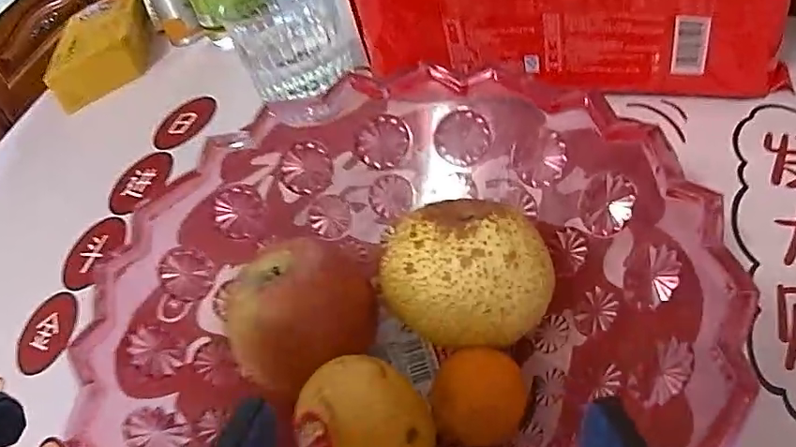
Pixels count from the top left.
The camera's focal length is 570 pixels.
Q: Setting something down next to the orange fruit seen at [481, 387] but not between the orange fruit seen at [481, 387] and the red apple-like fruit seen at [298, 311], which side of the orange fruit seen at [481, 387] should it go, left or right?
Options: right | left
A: right
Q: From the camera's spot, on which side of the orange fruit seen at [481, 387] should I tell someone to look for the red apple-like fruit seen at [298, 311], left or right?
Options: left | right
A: left
